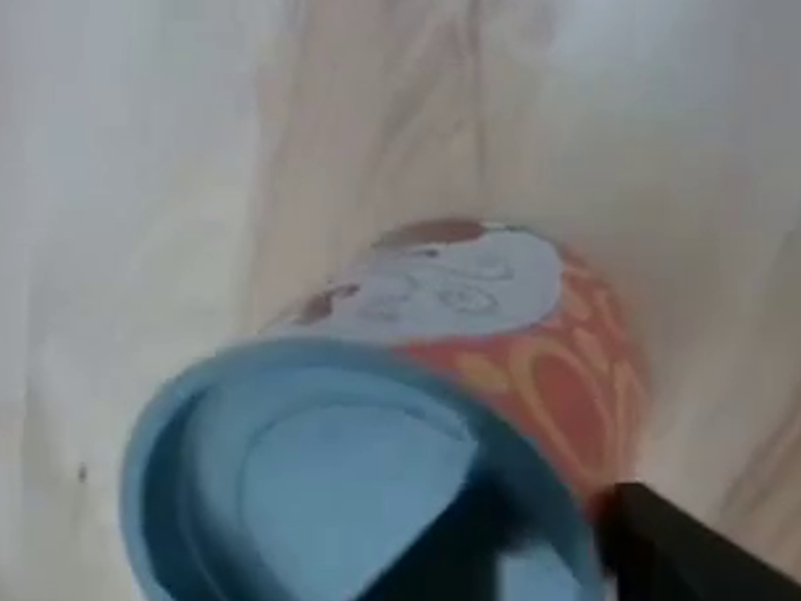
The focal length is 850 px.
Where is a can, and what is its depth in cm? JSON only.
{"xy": [453, 358], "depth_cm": 9.5}
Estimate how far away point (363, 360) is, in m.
0.095
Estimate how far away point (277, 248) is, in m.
0.159
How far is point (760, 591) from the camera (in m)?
0.075
